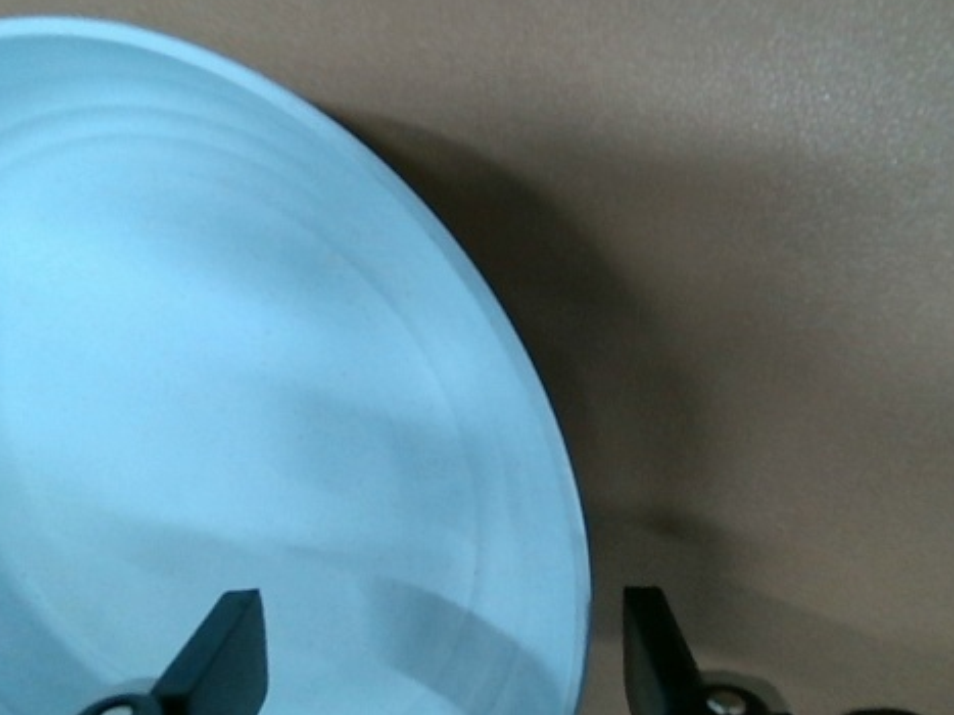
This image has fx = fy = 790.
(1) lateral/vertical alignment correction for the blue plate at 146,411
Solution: 0.070 meters to the left, 0.038 meters up
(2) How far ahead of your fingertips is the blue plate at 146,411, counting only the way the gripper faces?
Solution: ~0.024 meters
